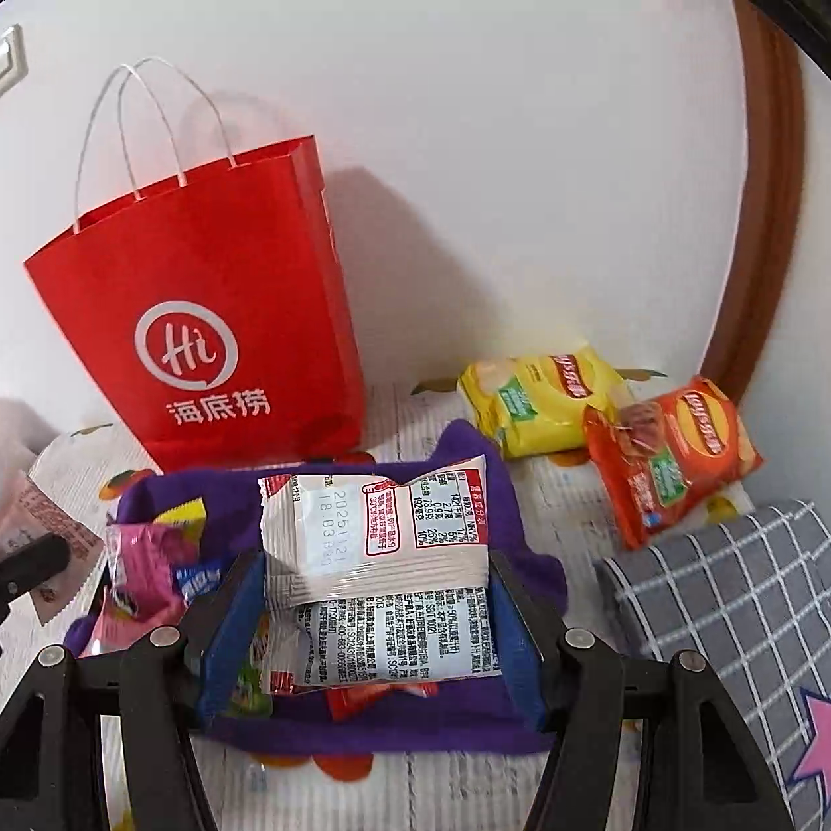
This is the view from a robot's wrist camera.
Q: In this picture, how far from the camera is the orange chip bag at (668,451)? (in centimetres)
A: 27.1 centimetres.
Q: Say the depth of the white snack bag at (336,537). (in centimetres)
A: 11.2 centimetres.
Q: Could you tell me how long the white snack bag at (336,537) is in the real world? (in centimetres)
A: 6.5 centimetres.
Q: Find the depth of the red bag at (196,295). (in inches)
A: 9.6 inches.
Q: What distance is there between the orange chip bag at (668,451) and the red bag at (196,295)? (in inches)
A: 14.9 inches.
